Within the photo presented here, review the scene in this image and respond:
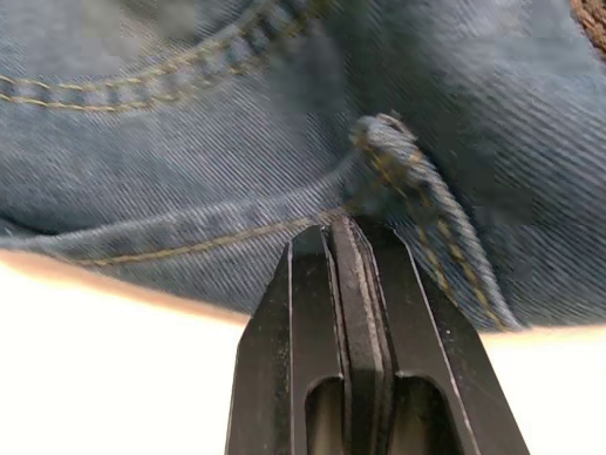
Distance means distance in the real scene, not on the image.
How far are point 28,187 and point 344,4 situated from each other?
0.280 ft

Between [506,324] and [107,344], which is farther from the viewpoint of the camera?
[107,344]

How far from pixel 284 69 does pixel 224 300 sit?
5.4 centimetres

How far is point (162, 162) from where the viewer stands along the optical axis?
0.108 meters

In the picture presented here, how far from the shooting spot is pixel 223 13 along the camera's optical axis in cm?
10.8

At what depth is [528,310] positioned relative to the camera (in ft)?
0.263

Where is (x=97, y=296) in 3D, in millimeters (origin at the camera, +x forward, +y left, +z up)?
(119, 53, -18)

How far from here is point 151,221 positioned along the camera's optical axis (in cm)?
10.3

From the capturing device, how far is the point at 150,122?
112mm

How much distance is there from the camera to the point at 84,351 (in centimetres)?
11.5

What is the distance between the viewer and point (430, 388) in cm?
5.7

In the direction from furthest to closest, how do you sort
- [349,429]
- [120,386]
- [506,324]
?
1. [120,386]
2. [506,324]
3. [349,429]

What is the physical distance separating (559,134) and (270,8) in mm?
68

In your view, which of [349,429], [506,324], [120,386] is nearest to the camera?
[349,429]

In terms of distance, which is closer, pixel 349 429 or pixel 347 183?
pixel 349 429

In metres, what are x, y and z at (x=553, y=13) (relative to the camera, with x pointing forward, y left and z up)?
(0.072, -0.041, 0.035)

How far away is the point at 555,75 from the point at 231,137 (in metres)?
0.068

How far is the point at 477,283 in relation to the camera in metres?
0.082

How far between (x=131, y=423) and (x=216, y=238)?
0.159ft

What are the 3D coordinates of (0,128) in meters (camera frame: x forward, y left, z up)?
(0.117, 0.079, 0.026)

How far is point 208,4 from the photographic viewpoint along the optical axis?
0.358 feet

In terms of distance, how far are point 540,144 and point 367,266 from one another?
0.032 m

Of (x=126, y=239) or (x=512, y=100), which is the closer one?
(x=512, y=100)
